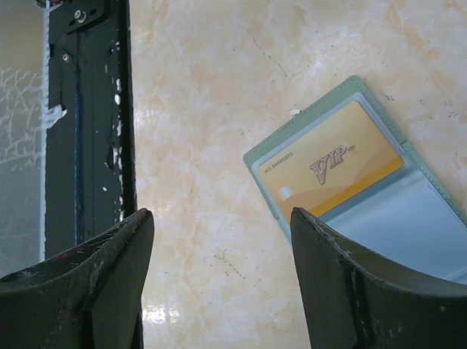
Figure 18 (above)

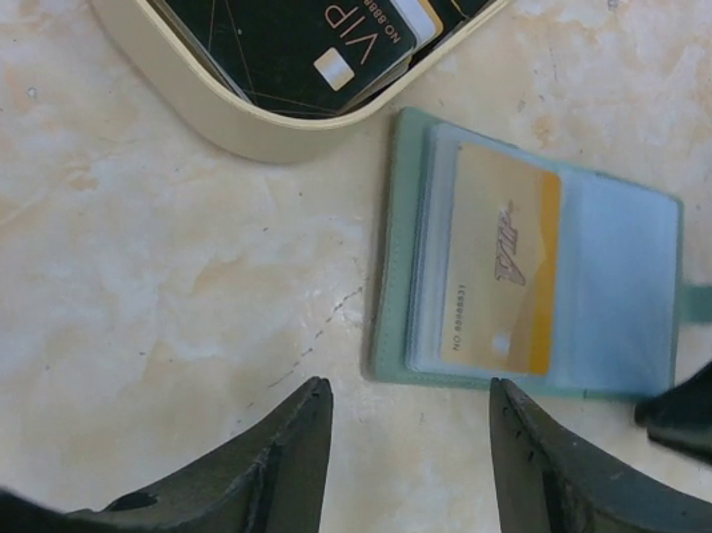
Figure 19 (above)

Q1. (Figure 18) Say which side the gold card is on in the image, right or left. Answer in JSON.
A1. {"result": "right"}

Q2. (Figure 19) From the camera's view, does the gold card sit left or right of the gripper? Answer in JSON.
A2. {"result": "right"}

